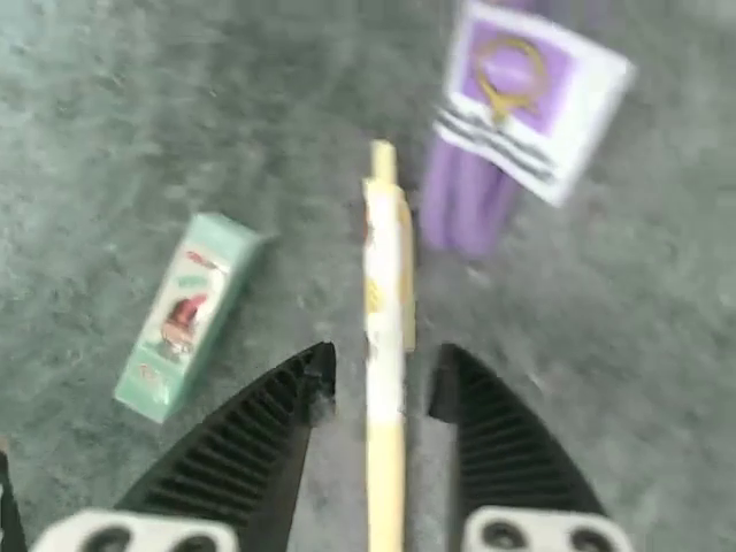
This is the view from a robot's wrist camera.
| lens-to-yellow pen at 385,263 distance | 15 centimeters |
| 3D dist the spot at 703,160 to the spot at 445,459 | 12 centimeters |
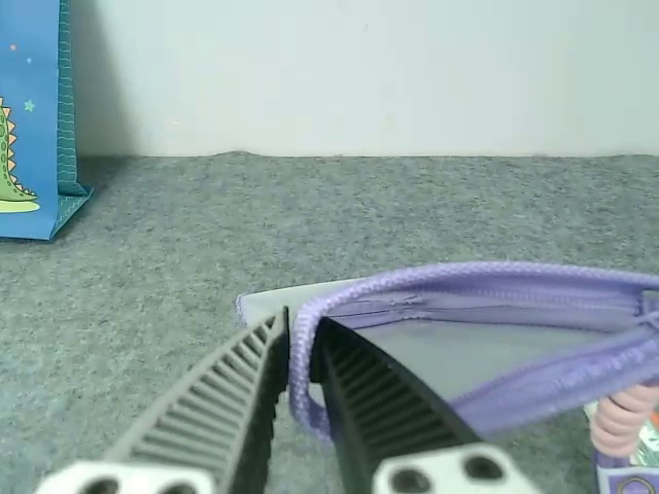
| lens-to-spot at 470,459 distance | 8 centimeters |
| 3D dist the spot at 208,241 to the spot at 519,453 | 28 centimeters |
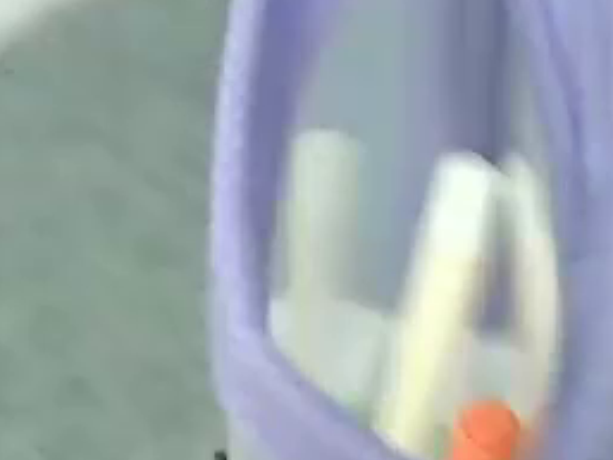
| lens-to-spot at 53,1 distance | 53 centimeters |
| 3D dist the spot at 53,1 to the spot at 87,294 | 20 centimeters |
